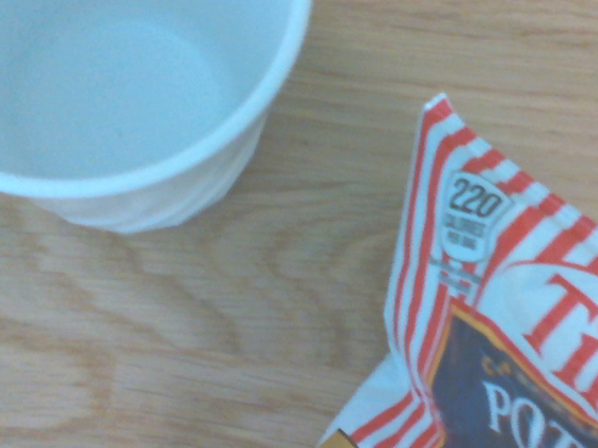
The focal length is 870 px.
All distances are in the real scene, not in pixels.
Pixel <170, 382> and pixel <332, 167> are 69 millimeters apart.
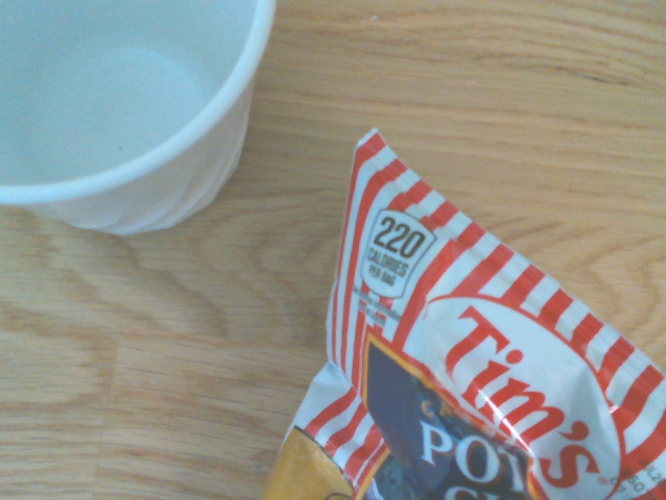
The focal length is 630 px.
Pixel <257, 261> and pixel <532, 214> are 82 millimeters apart.
